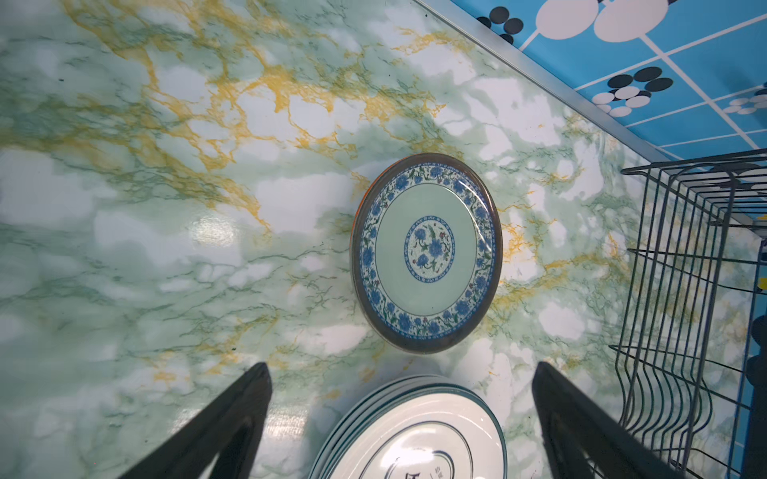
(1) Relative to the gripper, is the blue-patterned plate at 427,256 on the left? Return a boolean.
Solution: False
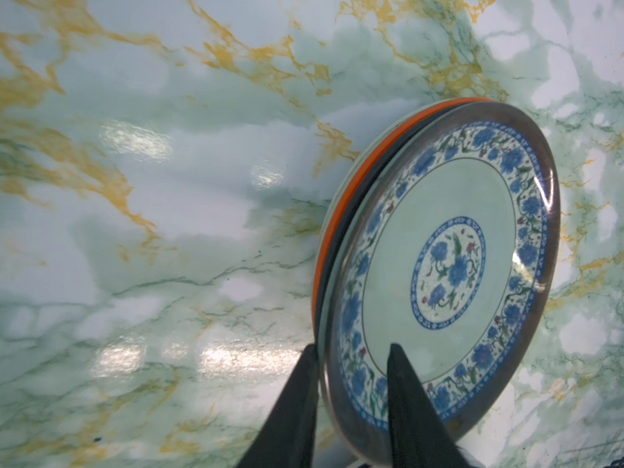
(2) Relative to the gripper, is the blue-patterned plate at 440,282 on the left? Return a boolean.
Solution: False
